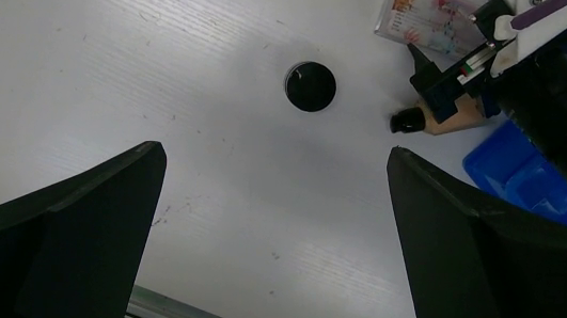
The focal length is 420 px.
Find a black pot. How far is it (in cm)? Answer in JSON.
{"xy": [311, 86], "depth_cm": 37.7}
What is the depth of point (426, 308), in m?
0.109
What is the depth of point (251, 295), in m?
0.432
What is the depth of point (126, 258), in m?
0.118
